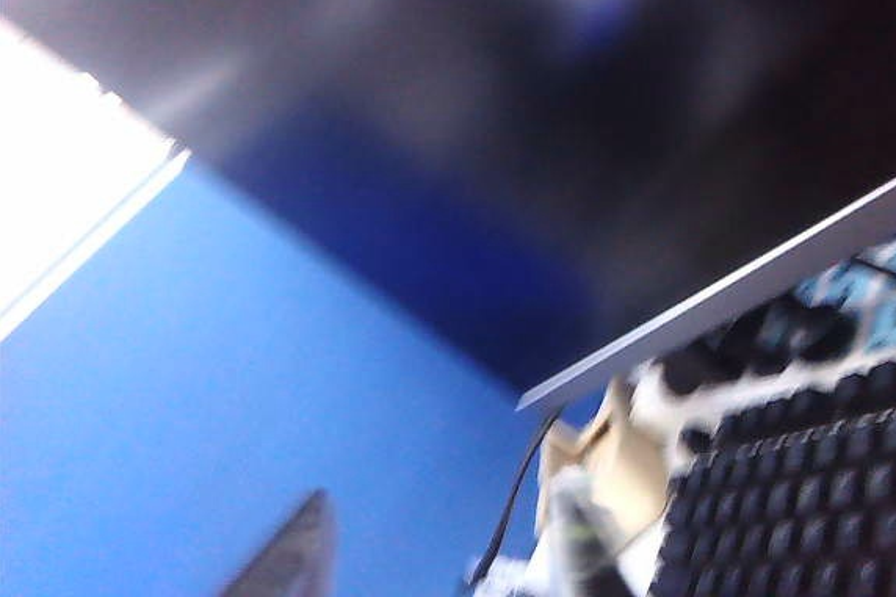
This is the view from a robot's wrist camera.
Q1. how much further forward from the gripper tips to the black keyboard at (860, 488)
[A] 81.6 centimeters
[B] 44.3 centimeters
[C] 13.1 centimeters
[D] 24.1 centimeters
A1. [C] 13.1 centimeters

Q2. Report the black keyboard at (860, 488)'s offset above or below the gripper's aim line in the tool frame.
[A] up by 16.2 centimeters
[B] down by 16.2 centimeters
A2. [B] down by 16.2 centimeters

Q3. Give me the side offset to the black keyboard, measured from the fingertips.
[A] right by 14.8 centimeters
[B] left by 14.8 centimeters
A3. [A] right by 14.8 centimeters

